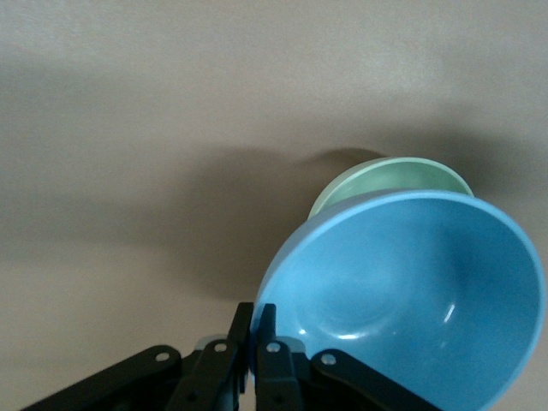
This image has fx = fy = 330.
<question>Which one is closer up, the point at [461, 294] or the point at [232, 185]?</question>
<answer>The point at [461, 294].</answer>
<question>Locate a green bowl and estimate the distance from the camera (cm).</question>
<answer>[385, 175], 25 centimetres</answer>
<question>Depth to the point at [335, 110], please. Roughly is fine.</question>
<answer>26 centimetres.</answer>
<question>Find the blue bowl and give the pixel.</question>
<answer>[411, 291]</answer>
